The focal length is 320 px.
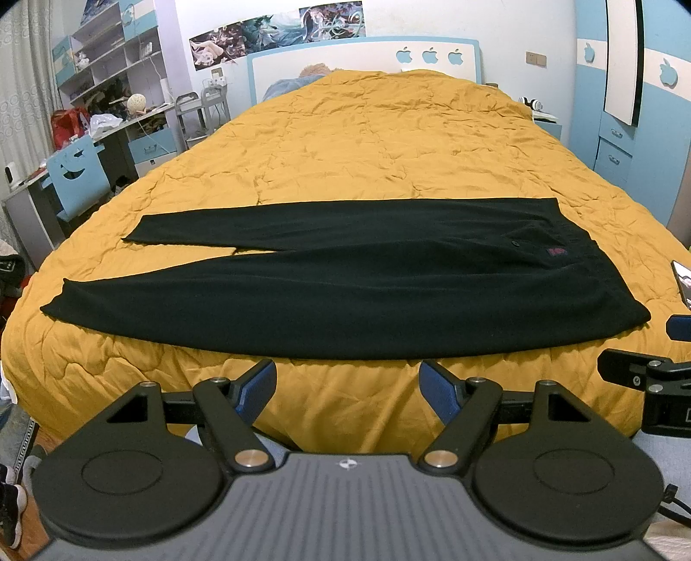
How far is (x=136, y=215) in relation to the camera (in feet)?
2.206

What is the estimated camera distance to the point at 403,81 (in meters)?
1.430

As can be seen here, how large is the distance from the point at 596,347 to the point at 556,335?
0.063m

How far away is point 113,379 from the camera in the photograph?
12.79 inches

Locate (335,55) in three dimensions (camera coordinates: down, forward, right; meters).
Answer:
(-1.481, 1.683, -0.058)

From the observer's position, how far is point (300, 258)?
439mm

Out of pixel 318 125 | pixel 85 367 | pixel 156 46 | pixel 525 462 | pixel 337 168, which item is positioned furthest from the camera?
pixel 156 46

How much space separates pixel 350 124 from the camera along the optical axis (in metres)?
1.157

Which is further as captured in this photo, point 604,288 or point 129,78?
point 129,78

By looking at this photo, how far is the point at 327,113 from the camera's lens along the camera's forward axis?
1.300 metres

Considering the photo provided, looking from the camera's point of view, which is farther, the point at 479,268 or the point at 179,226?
the point at 179,226

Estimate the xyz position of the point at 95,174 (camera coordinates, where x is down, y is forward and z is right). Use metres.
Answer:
(-0.660, 1.398, -1.470)

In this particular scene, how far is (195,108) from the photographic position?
5.312 ft

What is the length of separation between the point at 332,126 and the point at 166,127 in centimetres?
132.6

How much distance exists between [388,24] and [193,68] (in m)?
1.395

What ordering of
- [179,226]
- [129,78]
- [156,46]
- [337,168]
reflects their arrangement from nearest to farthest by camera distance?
1. [179,226]
2. [337,168]
3. [156,46]
4. [129,78]

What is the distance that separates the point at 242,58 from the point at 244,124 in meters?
1.108

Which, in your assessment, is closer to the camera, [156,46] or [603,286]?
[603,286]

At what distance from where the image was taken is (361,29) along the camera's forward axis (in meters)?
1.578

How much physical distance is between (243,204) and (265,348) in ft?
1.457

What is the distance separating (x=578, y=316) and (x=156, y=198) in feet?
3.045

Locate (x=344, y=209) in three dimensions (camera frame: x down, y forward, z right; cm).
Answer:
(-14.4, 59.1, 0.1)

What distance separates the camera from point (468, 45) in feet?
5.022
